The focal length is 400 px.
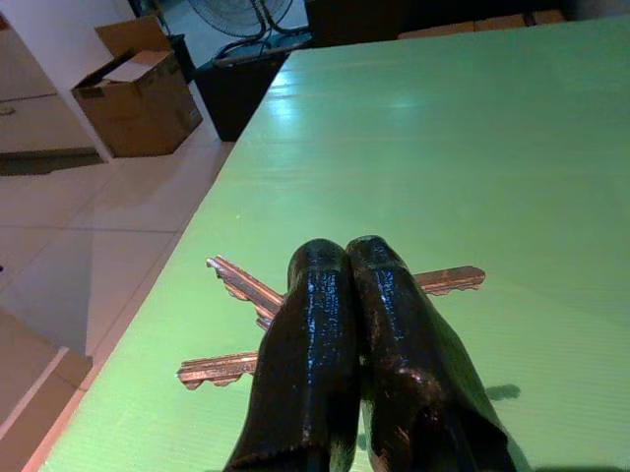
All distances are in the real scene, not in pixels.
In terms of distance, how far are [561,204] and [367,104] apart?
23.7 cm

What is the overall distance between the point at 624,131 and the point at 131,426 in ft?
1.400

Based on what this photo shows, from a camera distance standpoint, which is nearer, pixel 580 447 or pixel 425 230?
pixel 580 447

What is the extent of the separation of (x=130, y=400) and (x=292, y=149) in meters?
0.268

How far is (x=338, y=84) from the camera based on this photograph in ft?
1.648

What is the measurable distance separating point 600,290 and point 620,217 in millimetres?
68

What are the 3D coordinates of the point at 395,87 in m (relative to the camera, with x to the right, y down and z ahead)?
(0.095, -0.174, 0.468)

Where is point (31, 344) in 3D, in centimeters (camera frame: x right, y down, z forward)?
(-62.6, 24.4, 87.6)

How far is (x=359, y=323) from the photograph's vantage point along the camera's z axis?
7.1cm

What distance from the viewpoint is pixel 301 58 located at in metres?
0.593

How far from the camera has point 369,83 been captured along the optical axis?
0.487m

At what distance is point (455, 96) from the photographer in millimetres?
424

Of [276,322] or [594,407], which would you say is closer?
[276,322]

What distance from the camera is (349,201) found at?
0.336 metres

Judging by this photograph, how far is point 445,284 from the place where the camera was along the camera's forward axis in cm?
12.2

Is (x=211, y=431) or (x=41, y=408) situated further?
(x=41, y=408)

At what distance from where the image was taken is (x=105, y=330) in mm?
1049

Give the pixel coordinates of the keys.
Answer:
[246,295]
